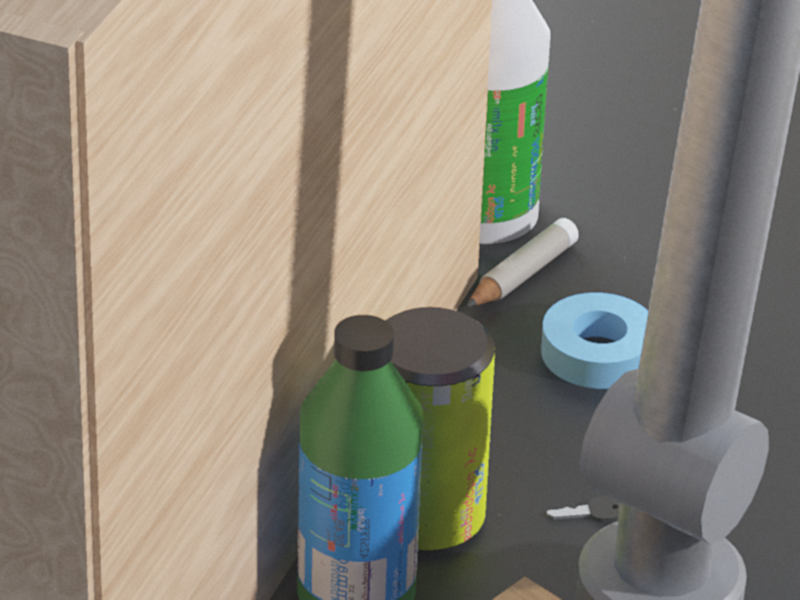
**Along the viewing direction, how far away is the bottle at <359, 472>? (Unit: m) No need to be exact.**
1.7

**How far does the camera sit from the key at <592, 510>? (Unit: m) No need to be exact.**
1.8

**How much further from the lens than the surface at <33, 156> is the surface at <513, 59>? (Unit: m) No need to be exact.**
0.6

